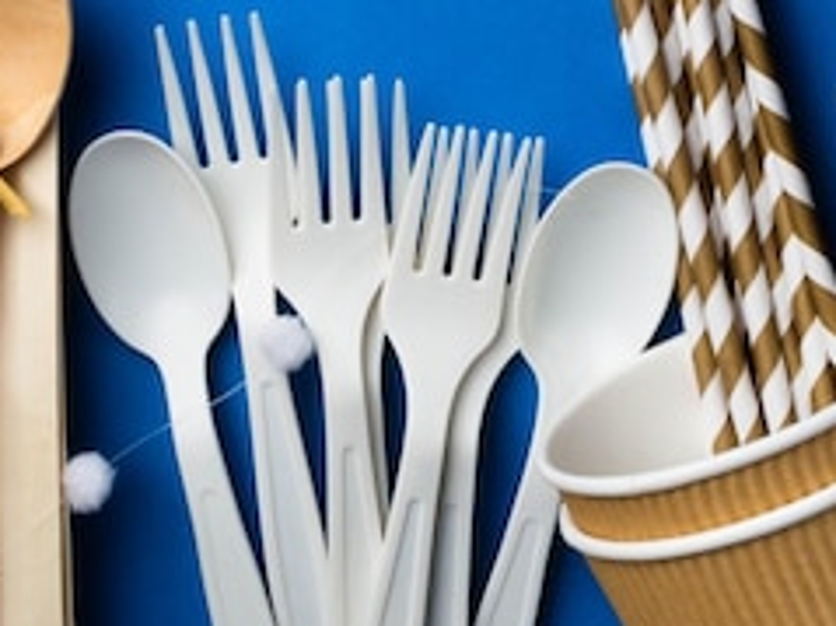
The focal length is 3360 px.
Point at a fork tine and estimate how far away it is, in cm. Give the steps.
Position in the image: (239, 92)
Edges: (229, 15), (246, 159)
Span in pixels = sqrt((246 - 229)**2 + (159 - 15)**2) = 145 px
True span ~ 3.1 cm
Depth = focal length * true span / span in pixels = 3360 * 3.1 / 145 = 71.8 cm
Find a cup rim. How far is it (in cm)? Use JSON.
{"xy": [778, 512], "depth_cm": 64.0}
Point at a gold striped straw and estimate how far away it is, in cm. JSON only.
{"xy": [641, 36], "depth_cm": 68.5}
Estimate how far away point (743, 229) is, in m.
0.683
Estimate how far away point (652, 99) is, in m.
0.684
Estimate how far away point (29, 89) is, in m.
0.700
